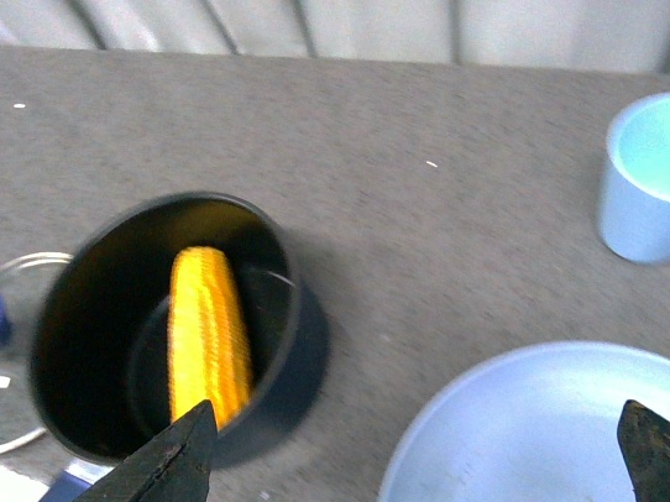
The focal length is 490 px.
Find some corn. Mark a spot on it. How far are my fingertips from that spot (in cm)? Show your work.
Where the fingertips would meet: pixel (405, 413), depth ≈ 10.0 cm
Corn: pixel (208, 340), depth ≈ 30.9 cm
Forward = object depth - fingertip depth = 30.9 - 10.0 = 20.9 cm
Right of the fingertips ≈ -10.7 cm
Down from the fingertips ≈ 0.1 cm
Total distance = sqrt(forward^2 + right^2 + down^2) = sqrt(20.9^2 + (-10.7)^2 + 0.1^2) = 23.5 cm
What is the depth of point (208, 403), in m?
0.100
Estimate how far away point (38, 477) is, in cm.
34.5
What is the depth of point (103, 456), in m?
0.261
